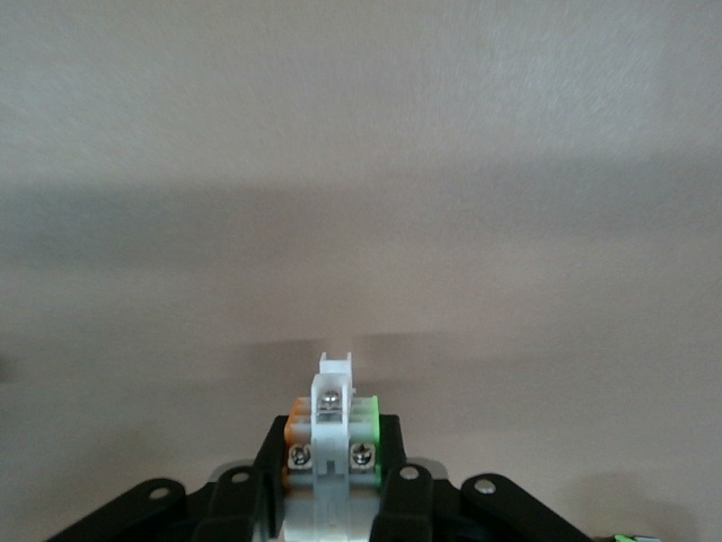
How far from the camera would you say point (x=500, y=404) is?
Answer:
~196 millimeters
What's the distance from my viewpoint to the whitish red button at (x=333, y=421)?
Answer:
~140 millimeters
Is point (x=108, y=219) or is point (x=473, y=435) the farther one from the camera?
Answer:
point (x=473, y=435)
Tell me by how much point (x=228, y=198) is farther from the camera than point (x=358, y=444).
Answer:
~22 millimeters
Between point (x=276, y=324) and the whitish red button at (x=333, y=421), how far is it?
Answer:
~53 millimeters
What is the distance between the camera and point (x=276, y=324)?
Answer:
~178 millimeters
